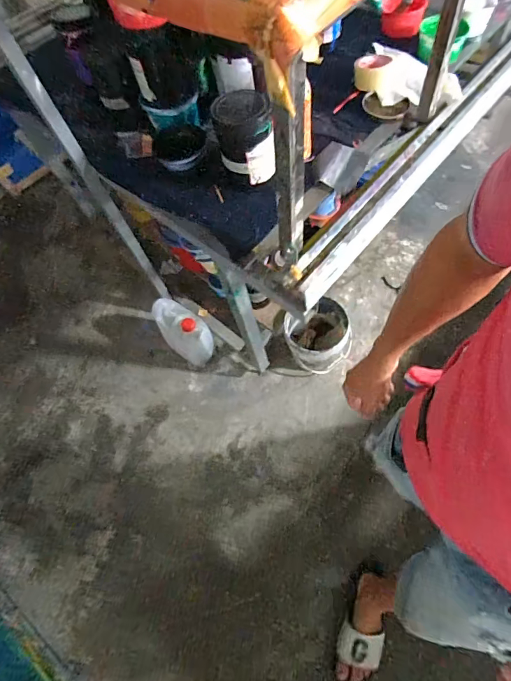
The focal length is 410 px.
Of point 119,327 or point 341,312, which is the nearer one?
point 341,312

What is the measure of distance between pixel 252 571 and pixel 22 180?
5.728 ft

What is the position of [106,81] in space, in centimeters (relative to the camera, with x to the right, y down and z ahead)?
(-30.2, -53.5, 79.8)

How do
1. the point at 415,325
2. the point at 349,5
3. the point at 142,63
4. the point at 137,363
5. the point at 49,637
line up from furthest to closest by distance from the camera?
1. the point at 137,363
2. the point at 49,637
3. the point at 142,63
4. the point at 415,325
5. the point at 349,5

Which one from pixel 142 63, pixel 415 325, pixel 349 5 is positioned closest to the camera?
pixel 349 5

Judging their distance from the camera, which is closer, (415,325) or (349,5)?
(349,5)

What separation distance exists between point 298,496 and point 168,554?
40.6cm

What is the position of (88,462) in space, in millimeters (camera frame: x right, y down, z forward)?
(-526, 372, 1407)

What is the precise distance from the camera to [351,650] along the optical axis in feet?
3.472

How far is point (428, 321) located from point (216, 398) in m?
1.021

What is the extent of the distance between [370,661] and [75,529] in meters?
0.872

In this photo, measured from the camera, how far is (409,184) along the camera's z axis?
772 mm

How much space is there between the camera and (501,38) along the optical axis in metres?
0.874

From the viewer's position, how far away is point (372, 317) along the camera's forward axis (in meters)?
1.437

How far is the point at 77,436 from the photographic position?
1438 mm

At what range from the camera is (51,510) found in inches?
53.75

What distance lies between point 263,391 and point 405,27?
111.0cm

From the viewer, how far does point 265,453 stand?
1356mm

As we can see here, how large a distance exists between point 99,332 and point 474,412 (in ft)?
4.613

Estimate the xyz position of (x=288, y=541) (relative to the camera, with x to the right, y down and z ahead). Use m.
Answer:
(0.103, 0.566, 1.272)

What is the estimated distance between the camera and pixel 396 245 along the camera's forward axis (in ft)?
5.141

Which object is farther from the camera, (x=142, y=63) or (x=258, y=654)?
(x=258, y=654)

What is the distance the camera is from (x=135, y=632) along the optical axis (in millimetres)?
1214
